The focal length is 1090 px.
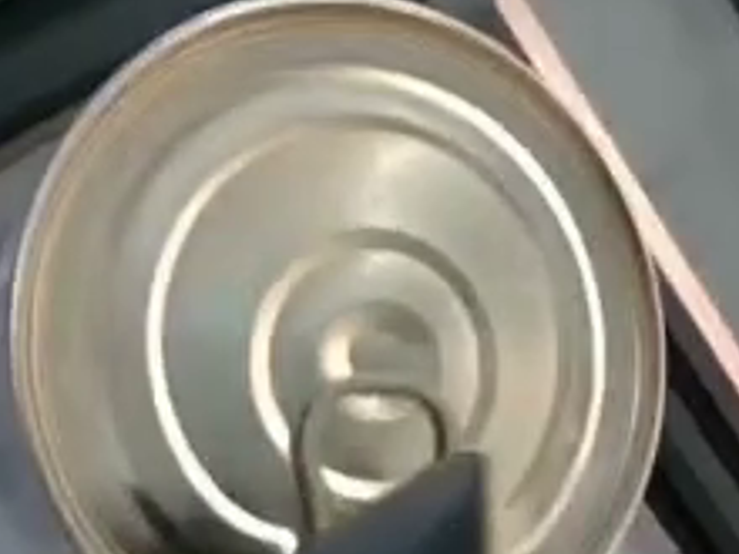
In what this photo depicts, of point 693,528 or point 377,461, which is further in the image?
point 693,528

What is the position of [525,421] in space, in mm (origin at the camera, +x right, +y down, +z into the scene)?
(21, 19, 143)

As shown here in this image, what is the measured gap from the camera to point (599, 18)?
1317 millimetres

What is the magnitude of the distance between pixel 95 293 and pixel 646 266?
2.84 inches

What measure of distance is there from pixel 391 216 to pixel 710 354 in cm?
10.0

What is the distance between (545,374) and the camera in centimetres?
14.5

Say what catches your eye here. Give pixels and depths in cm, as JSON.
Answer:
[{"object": "gold-topped can", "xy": [337, 374], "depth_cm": 13.7}]

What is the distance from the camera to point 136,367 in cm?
12.5

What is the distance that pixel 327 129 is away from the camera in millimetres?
138

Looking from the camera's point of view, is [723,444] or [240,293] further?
[723,444]

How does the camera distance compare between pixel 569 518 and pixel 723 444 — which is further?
pixel 723 444

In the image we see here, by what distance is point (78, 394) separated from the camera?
12.1 centimetres

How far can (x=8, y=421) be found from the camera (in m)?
0.161

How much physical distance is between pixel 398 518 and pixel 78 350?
0.048 m

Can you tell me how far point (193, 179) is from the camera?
13.3 cm

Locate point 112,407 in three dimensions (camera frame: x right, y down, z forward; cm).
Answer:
(-2.6, 1.4, 12.3)

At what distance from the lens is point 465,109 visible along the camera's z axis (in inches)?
5.63
